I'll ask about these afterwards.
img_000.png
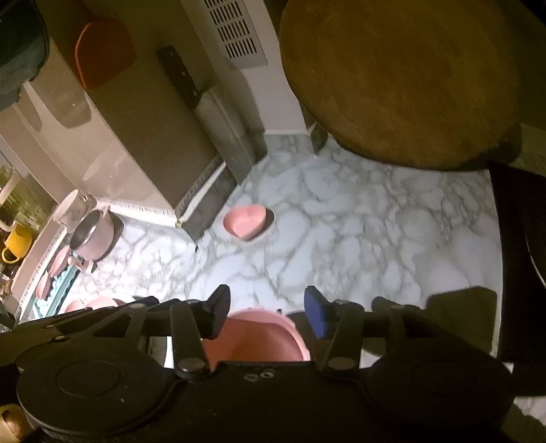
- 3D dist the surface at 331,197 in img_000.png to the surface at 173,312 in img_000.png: 35.7 cm
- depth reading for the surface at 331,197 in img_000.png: 40.3 cm
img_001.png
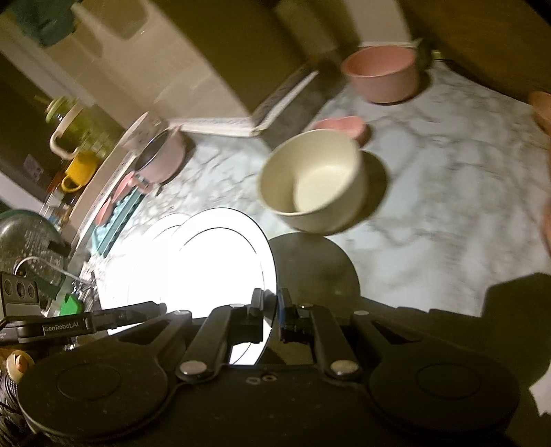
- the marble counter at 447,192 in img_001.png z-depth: 21.1 cm
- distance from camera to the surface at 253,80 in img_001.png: 29.9 cm
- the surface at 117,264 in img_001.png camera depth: 50.2 cm
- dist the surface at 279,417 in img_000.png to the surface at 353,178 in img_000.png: 41.9 cm
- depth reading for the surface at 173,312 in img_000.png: 8.5 cm
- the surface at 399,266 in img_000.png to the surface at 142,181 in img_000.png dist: 38.7 cm
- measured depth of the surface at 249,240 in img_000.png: 40.3 cm
